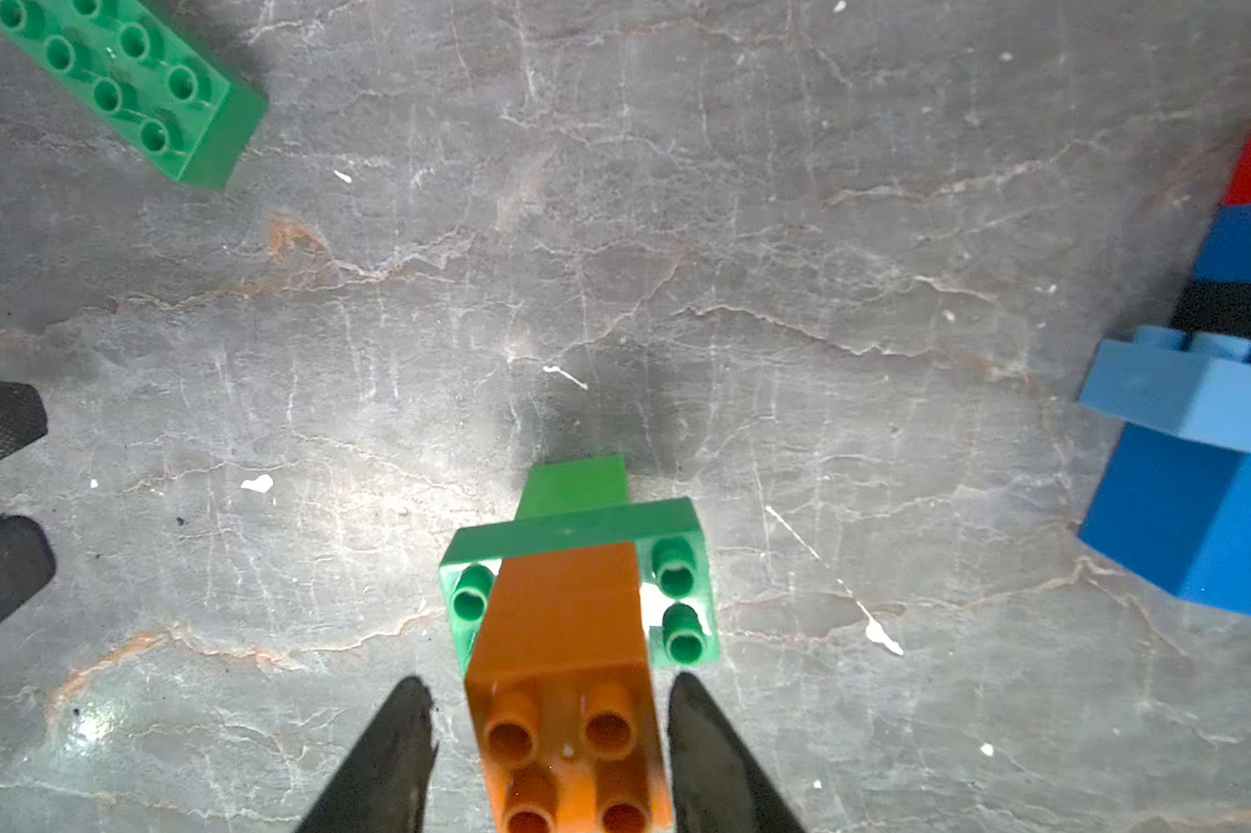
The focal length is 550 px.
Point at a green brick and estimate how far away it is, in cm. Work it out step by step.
Location: (89, 28)
Endpoints: (86, 105), (162, 14)
Span in the image = √((162 - 86)² + (105 - 14)²) = 119 px
True span ≈ 3.2 cm
Distance from the camera = focal length × true span / span in the image = 550 × 3.2 / 119 = 14.8 cm
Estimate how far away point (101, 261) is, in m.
0.187
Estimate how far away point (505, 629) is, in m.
0.105
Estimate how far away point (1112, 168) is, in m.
0.153
